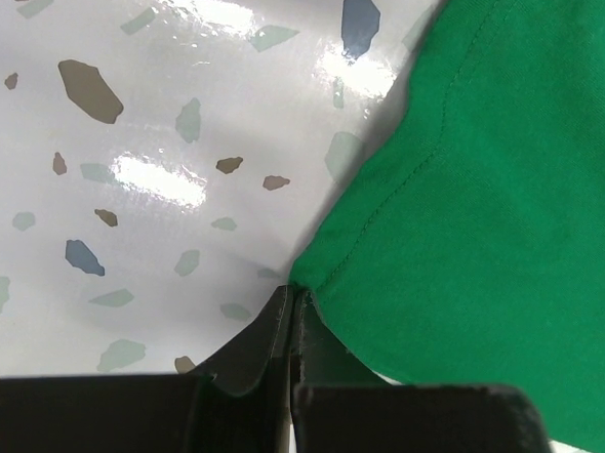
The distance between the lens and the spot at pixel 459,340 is 16.2 centimeters.
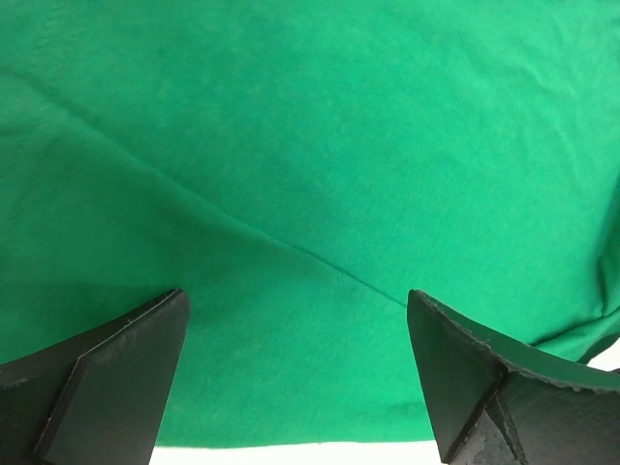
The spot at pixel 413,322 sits 14.0 centimeters from the camera.
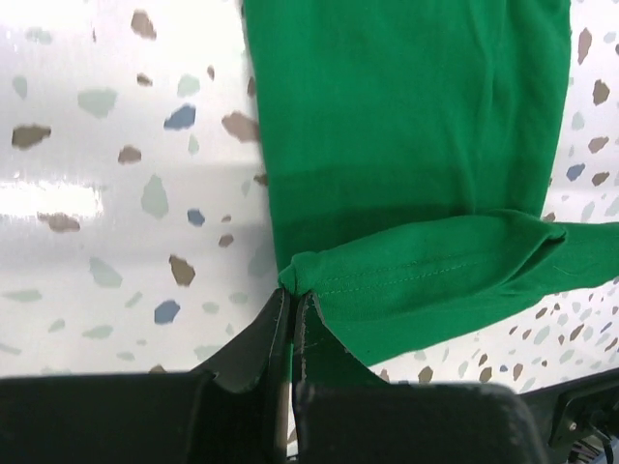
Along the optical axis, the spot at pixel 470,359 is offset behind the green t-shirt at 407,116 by 10.7 centimeters.
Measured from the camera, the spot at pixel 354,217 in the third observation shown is 21.8 centimeters away.
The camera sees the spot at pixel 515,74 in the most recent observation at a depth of 22.8 centimeters.
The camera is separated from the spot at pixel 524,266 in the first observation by 15.3 centimeters.
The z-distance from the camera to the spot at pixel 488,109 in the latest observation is 22.8 centimeters.
